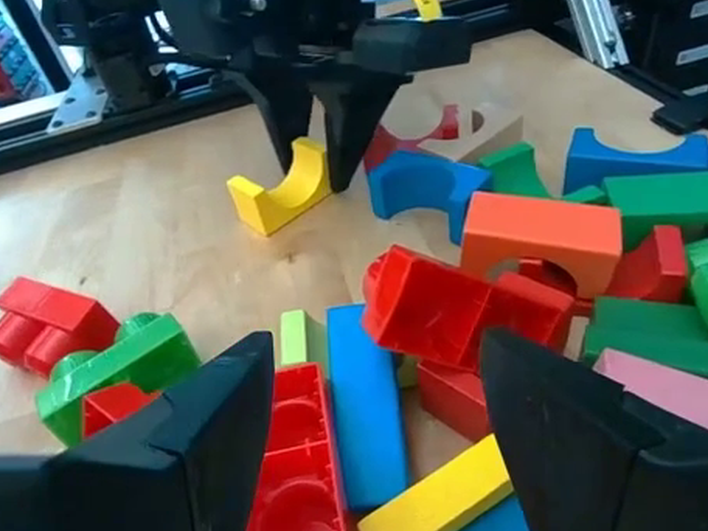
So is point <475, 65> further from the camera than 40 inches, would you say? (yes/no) no
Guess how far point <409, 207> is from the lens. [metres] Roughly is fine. about 0.29 metres
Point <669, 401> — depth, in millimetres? about 157 millimetres
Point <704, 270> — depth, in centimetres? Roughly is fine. about 18 centimetres
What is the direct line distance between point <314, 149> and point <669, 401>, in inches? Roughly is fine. about 8 inches
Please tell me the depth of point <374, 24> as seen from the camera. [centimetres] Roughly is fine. about 22 centimetres
